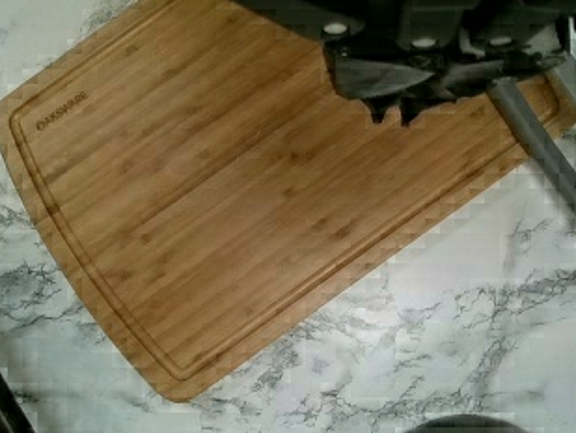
Let me know the depth of the handle located at [575, 185].

about 0.420 m

Has point [53, 338] got more than 0.3 m of space between it and the camera? Return a boolean.

true

Does the board located at [243, 181] fall at a range of less than 0.88 m from the camera? Return a boolean.

true

What's the depth to point [205, 411]?

about 0.464 m

Estimate how far from the lens point [349, 230] is.

about 0.450 m

How far is point [321, 374] from where the picture was taken?

about 0.458 m

